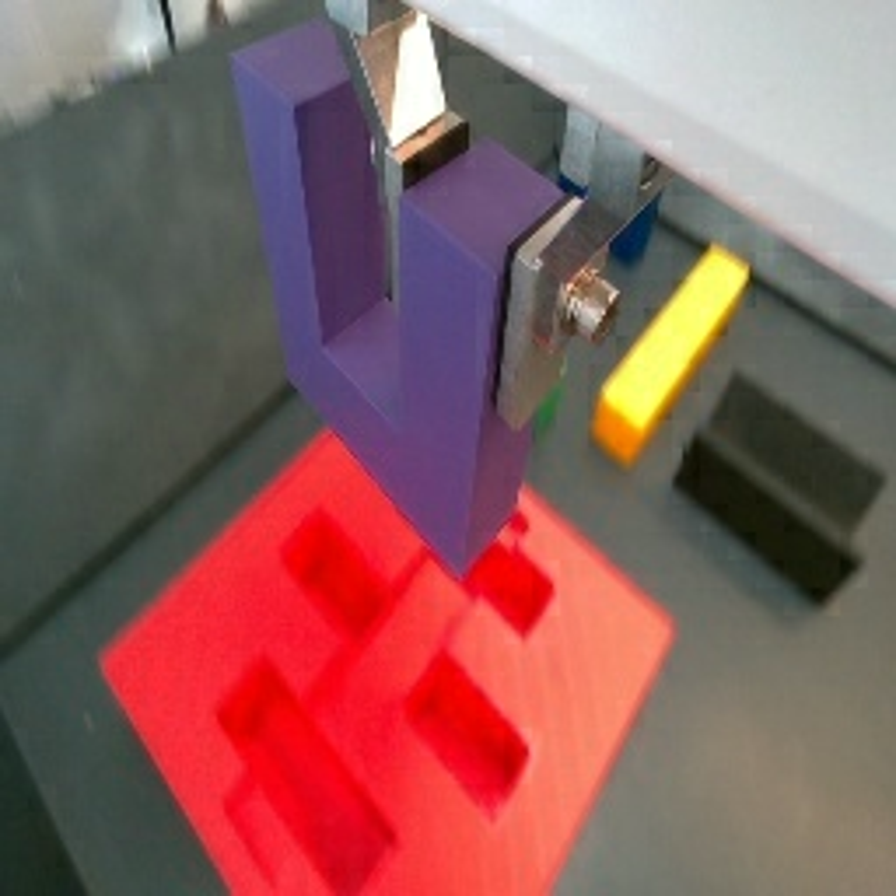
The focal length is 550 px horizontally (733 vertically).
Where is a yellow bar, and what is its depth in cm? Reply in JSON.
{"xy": [656, 372], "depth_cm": 43.5}
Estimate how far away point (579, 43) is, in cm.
7.5
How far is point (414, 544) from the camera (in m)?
0.337
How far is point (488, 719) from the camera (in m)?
0.309
